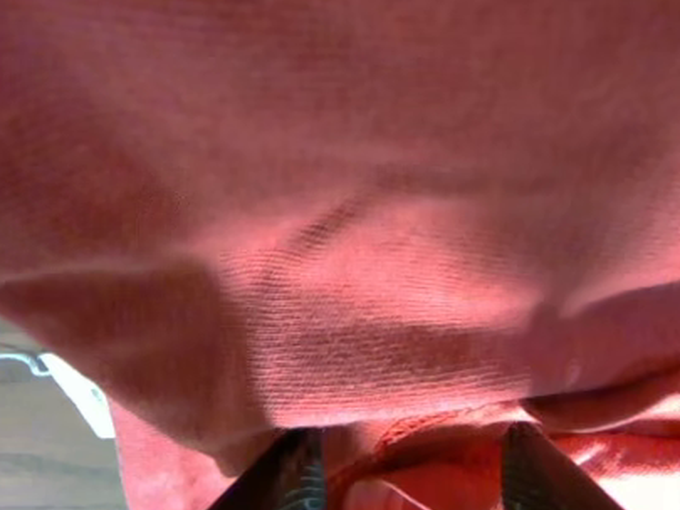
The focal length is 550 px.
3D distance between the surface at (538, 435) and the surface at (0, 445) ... 5 inches
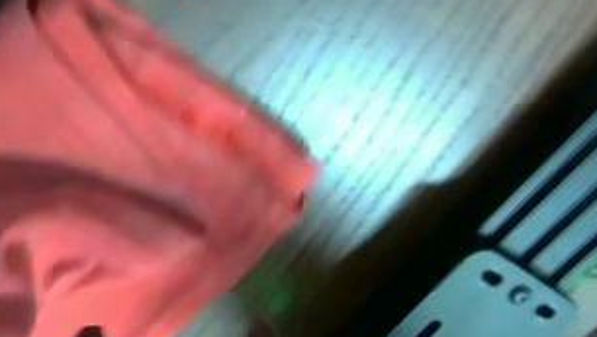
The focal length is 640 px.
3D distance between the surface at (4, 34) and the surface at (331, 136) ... 5 inches
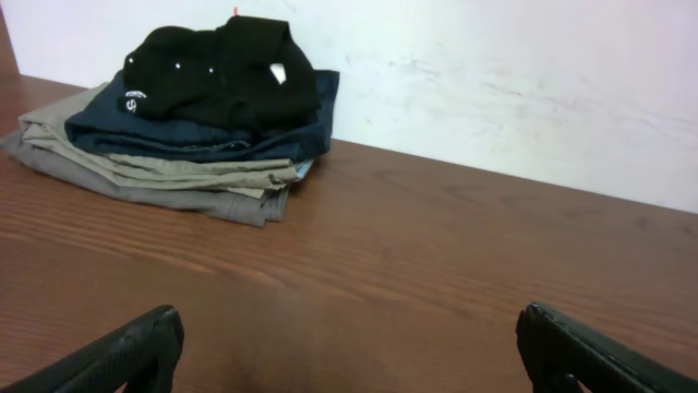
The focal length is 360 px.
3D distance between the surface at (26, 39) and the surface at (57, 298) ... 20 inches
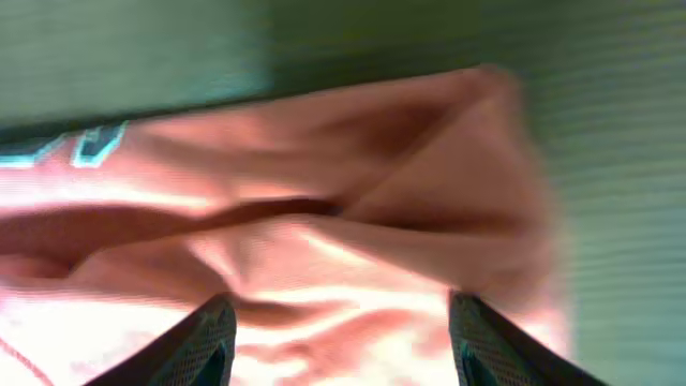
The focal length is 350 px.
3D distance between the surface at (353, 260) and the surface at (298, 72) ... 2 inches
